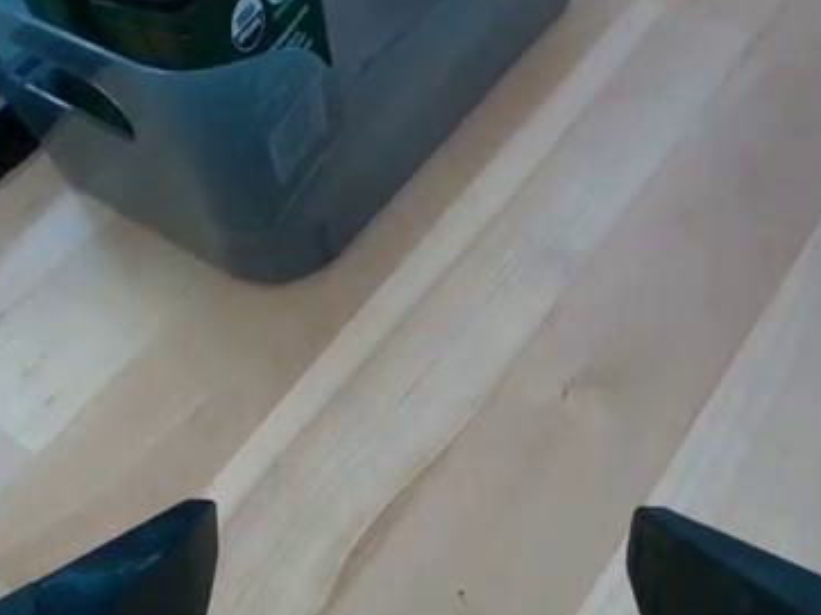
So is the green-lidded jar near <171, 30> left of the fingers, or right of them?
[a] left
[b] right
a
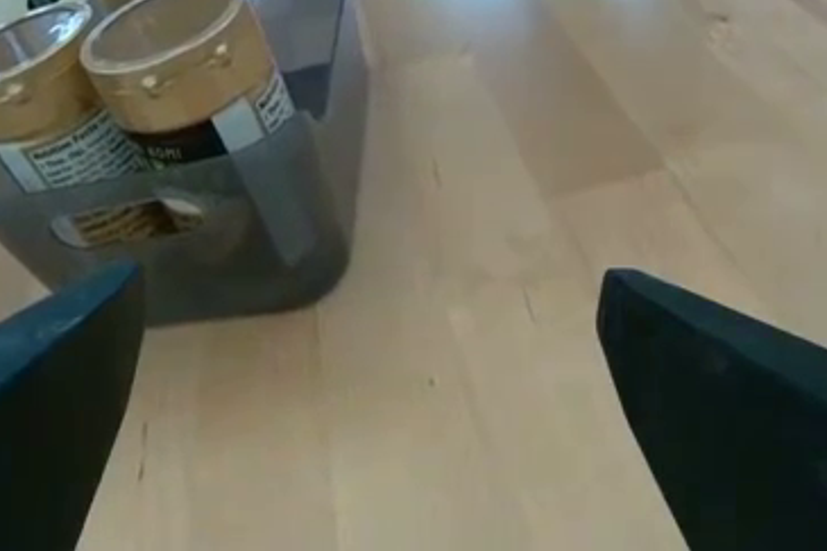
So is the translucent grey plastic bin near <259, 264> left of the fingers, or right of them?
[a] right
[b] left
b
